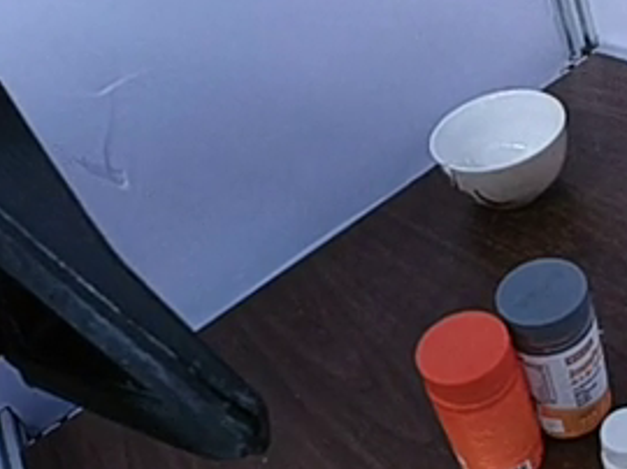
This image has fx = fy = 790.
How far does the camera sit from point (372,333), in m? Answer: 0.605 m.
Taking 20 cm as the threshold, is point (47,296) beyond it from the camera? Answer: No.
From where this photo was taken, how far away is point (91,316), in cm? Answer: 11.7 cm.
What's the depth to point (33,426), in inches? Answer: 27.6 in.
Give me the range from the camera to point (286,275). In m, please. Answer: 0.701 m.
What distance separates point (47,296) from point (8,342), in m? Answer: 0.041 m.
